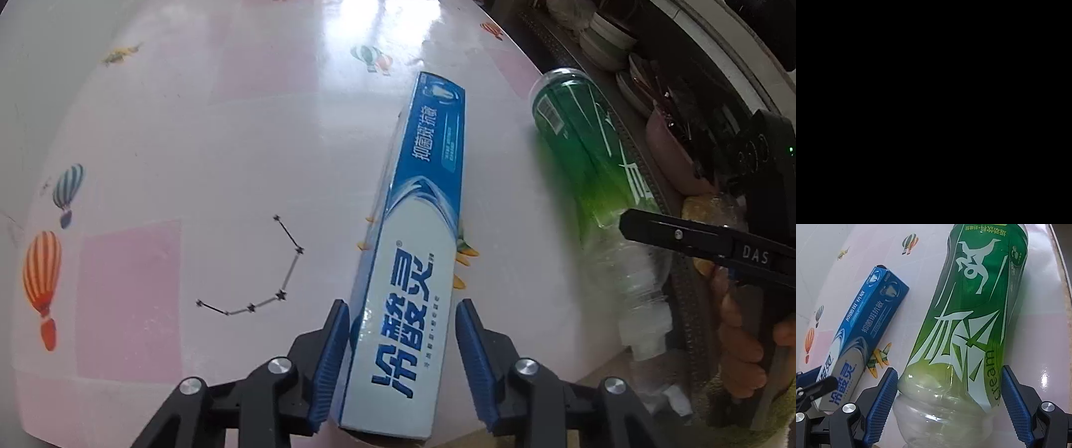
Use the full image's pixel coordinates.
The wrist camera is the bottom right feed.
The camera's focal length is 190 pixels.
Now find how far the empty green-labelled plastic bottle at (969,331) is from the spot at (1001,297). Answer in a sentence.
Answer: The distance of the spot at (1001,297) from the empty green-labelled plastic bottle at (969,331) is about 0.032 m.
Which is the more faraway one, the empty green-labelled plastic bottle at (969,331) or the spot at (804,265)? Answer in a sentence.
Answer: Comparing how far the empty green-labelled plastic bottle at (969,331) and the spot at (804,265) are from the camera, the farther is the spot at (804,265).
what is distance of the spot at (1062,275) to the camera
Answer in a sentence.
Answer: The spot at (1062,275) is at a depth of 0.146 m.
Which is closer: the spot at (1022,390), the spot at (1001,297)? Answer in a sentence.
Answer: The spot at (1022,390) and the spot at (1001,297) differ in depth, and the closer of them is the spot at (1022,390).
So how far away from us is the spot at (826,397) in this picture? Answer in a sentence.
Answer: Judging by eye, the spot at (826,397) is 0.193 m from the camera.
